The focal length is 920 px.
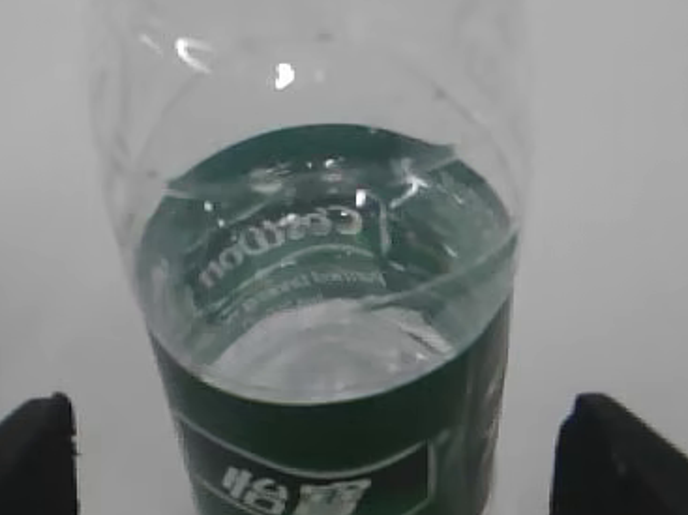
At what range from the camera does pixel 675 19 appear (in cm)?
33.5

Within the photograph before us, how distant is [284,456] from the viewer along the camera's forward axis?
0.427 feet

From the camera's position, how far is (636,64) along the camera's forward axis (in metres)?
0.315

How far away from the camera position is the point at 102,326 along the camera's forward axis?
0.237 m

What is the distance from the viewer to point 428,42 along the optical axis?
331 mm

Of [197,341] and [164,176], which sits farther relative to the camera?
[164,176]

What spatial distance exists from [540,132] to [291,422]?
0.190 meters

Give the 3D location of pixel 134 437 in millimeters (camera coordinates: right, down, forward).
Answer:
(-49, 42, 212)

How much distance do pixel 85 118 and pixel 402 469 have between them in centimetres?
20.8

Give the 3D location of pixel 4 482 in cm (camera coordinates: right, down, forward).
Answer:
(-3.5, 2.3, 9.5)

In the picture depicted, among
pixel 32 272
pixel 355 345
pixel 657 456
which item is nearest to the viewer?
pixel 657 456

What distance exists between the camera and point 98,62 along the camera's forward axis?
0.328 m

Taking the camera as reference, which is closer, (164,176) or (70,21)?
(164,176)

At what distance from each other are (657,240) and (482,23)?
0.122 metres

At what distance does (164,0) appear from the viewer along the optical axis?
0.359 meters

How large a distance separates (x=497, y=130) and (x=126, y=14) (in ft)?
0.510

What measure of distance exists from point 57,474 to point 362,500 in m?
0.048

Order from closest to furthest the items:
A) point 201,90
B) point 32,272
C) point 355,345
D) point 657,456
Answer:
point 657,456 < point 355,345 < point 32,272 < point 201,90

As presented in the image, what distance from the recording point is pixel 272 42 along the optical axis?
1.097ft

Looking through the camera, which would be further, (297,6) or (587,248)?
(297,6)

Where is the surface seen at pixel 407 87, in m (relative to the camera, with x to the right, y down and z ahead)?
(0.022, -0.058, 0.311)

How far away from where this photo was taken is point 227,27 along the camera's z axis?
34.3cm

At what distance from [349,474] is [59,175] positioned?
0.183 meters
